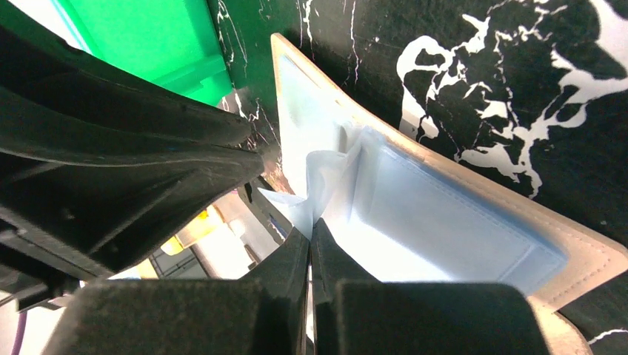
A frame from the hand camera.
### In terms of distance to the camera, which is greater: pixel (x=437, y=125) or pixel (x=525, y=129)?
pixel (x=437, y=125)

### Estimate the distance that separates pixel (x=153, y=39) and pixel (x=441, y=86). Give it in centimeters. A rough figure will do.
18

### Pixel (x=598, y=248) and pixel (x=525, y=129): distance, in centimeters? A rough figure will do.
4

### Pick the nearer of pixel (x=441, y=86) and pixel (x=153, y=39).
pixel (x=441, y=86)

